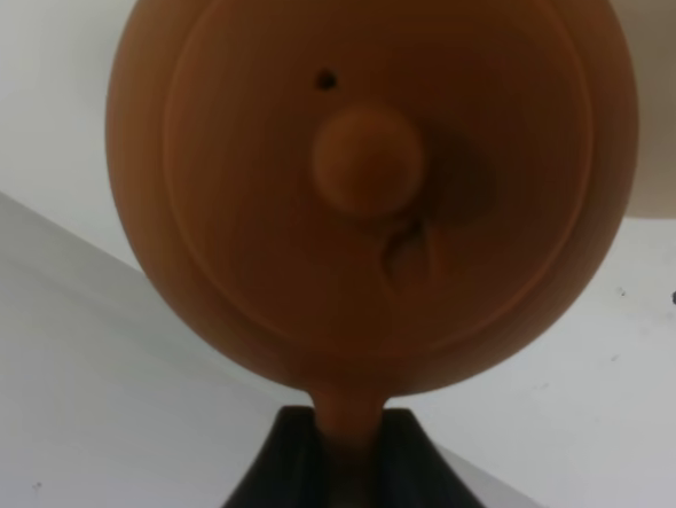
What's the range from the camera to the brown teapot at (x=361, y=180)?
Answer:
8.6cm
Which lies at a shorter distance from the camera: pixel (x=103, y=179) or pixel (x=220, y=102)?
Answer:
Pixel (x=220, y=102)
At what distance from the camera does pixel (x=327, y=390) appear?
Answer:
9.9cm
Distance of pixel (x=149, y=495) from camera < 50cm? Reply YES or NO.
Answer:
YES
